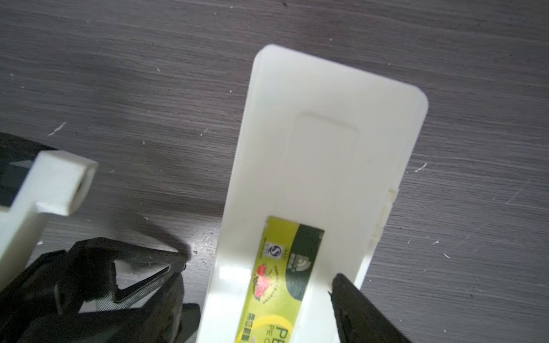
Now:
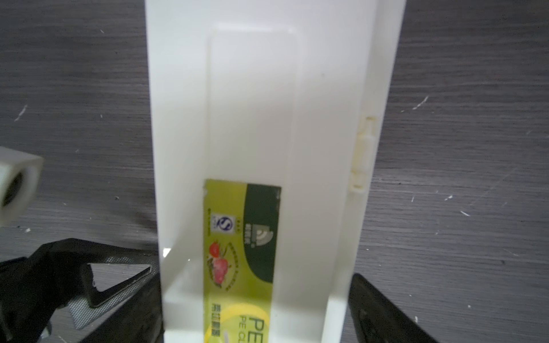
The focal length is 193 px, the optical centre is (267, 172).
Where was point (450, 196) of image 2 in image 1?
[437, 241]
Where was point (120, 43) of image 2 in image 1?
[174, 82]
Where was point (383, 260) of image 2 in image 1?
[382, 290]
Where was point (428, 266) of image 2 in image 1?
[416, 296]
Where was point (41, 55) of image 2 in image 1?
[90, 80]
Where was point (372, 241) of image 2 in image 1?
[375, 274]
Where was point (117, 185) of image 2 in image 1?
[148, 206]
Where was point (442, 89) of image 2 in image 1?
[437, 160]
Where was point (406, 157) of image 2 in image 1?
[406, 207]
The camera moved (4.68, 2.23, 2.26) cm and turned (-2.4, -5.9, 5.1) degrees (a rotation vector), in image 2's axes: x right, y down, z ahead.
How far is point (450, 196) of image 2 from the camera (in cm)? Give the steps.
In image 1: (437, 241)
Lens distortion: small
Without the rotation = (437, 241) rotated by (2.4, 5.9, -5.1) degrees = (479, 221)
Parallax in x = 479 - 450 = 29 px
Pixels from centre = 479 - 267 = 212 px
Depth = (focal length * move right - pixels from centre * move ahead) / parallax = (193 * 4.68 - 212 * 2.26) / 29 = (903.24 - 479.12) / 29 = 424.12 / 29 = 14.6 cm
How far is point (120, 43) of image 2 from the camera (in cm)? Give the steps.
In image 1: (174, 82)
Lens distortion: small, but non-square pixels can throw off triangulation
Estimated depth: about 15.5 cm
